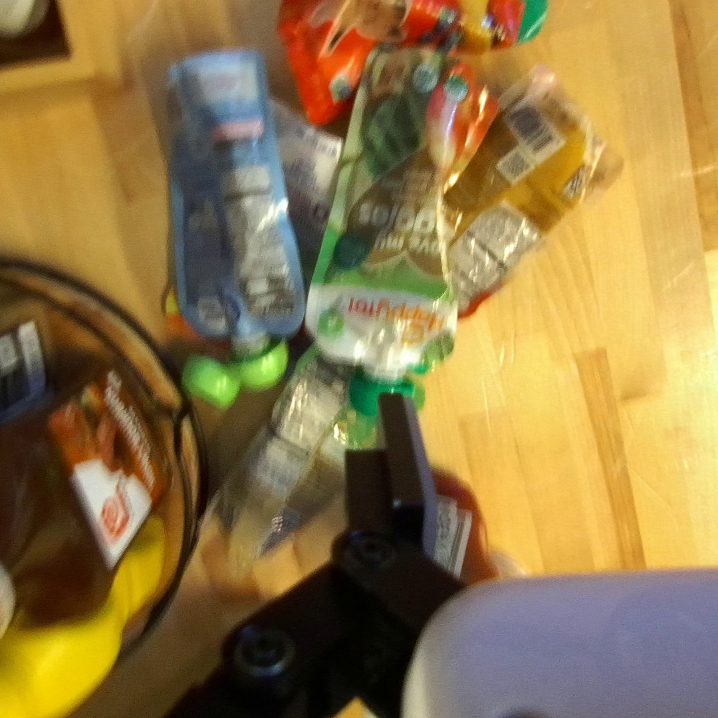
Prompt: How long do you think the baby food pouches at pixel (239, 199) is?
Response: around 15.6 cm

